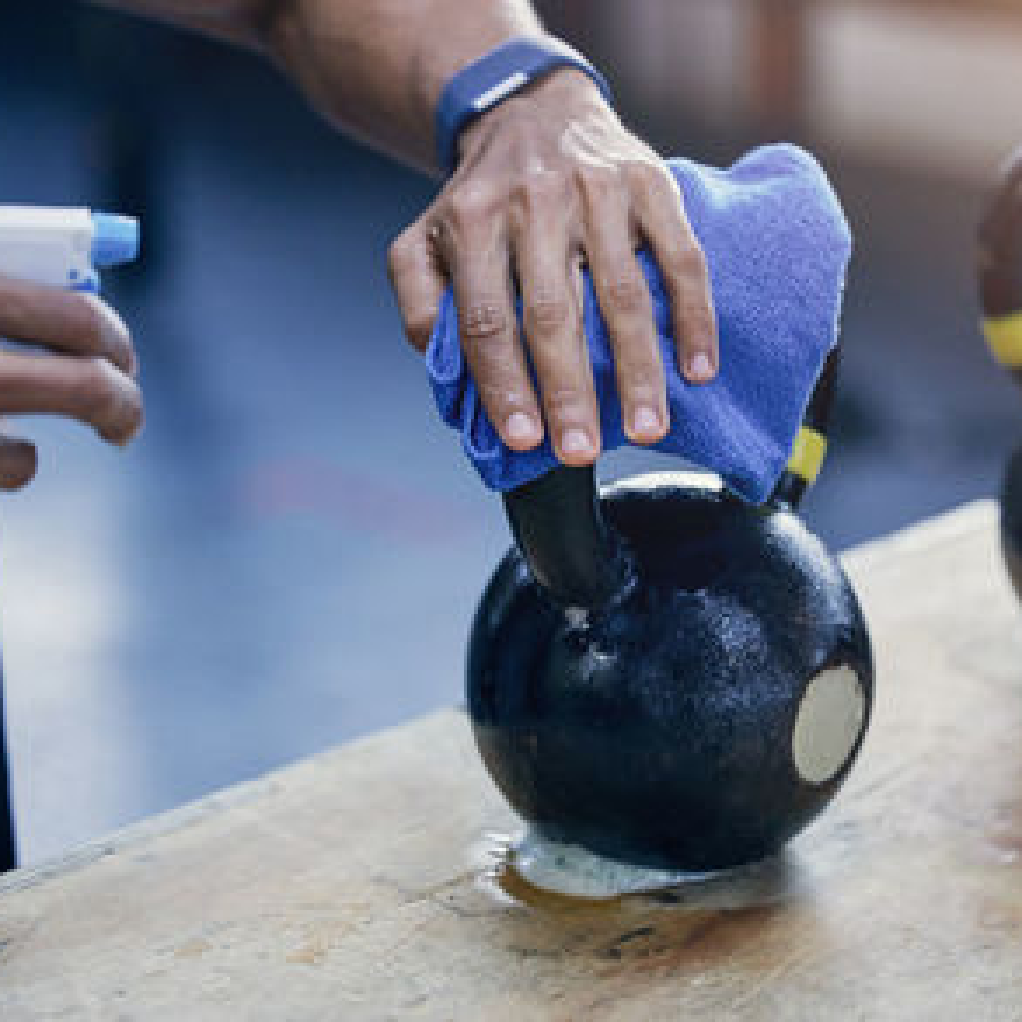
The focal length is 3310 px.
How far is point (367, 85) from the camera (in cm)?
150.8
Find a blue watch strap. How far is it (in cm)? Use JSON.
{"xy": [500, 85], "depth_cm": 140.1}
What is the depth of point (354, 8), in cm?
150.9
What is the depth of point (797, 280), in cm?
131.5
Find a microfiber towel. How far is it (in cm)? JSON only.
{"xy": [751, 315], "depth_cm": 130.6}
